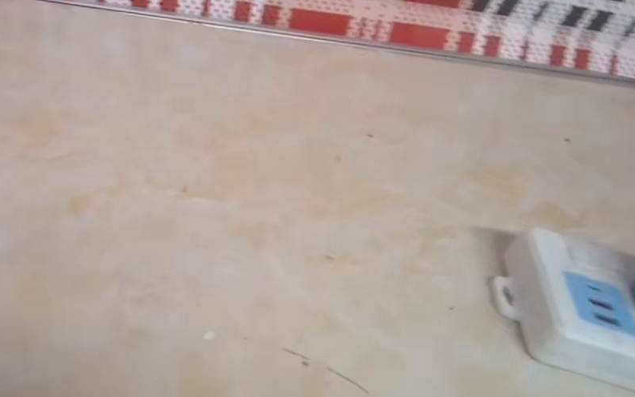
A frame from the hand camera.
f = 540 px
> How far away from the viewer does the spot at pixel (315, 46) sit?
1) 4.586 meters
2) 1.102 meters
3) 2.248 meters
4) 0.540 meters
4)
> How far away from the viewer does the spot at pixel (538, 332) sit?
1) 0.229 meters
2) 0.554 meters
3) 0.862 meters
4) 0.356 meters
4)
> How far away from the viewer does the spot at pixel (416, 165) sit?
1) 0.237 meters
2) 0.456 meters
2)
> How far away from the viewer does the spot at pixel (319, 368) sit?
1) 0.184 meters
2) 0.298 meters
2)
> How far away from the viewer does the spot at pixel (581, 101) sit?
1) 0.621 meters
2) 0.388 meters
1)
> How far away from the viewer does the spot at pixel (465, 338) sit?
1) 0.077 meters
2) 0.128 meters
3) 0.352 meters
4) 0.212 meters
3)
